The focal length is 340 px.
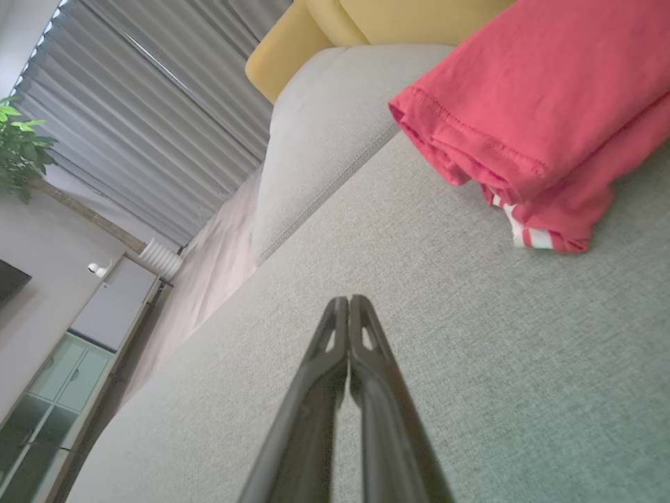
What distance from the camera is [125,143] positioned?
11.618ft

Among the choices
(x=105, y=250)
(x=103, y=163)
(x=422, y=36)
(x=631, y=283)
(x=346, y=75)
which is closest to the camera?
(x=631, y=283)

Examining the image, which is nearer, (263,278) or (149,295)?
(263,278)

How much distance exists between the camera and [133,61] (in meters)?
3.201

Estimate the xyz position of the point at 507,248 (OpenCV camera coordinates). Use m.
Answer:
(0.093, -0.002, 0.183)

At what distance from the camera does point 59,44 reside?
308.5 centimetres

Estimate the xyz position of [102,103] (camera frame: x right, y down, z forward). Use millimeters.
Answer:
(-2186, -1389, 3350)

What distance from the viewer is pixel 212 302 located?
1.917 meters

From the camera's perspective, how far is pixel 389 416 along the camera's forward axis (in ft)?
0.201

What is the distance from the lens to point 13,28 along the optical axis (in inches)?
117.16

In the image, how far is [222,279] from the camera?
2.033m

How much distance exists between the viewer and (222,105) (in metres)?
3.461

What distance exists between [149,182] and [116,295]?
164.3 centimetres

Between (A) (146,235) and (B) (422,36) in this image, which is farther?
(A) (146,235)

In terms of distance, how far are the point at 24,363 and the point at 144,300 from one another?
842mm

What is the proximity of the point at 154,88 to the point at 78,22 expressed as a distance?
734 millimetres

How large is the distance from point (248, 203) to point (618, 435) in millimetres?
2927

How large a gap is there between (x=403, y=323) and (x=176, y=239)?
4.352 m

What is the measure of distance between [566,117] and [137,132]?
4085 millimetres

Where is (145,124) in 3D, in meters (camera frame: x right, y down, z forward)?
(-1.848, -1.239, 3.475)

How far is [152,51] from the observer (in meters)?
3.185

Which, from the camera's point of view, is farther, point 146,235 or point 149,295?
point 146,235

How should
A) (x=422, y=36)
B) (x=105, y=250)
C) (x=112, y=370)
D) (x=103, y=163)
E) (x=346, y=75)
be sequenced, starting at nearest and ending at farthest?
(x=422, y=36) < (x=346, y=75) < (x=112, y=370) < (x=105, y=250) < (x=103, y=163)
